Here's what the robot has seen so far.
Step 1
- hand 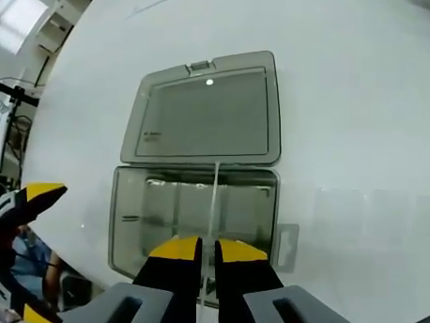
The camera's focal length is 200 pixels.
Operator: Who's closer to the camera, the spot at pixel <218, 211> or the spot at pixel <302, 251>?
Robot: The spot at pixel <302, 251>
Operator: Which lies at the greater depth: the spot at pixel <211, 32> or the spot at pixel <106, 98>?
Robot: The spot at pixel <106, 98>
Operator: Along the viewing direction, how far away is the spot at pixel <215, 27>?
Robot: 0.244 meters
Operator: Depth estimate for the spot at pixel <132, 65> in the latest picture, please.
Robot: 0.295 meters
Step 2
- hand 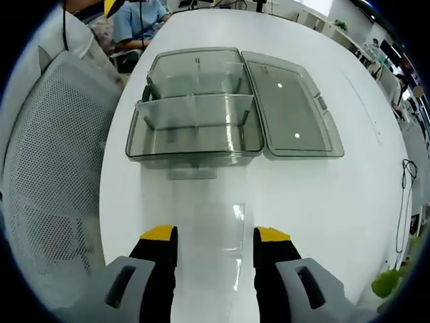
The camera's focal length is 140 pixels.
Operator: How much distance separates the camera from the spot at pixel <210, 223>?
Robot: 0.133 meters
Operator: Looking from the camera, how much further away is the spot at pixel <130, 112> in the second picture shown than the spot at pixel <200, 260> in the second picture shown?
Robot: 0.050 meters
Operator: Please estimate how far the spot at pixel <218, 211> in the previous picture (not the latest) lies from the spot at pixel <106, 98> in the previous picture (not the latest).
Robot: 0.276 meters
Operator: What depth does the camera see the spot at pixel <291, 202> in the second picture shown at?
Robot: 0.138 meters
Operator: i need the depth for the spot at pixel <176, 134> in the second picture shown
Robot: 0.158 meters
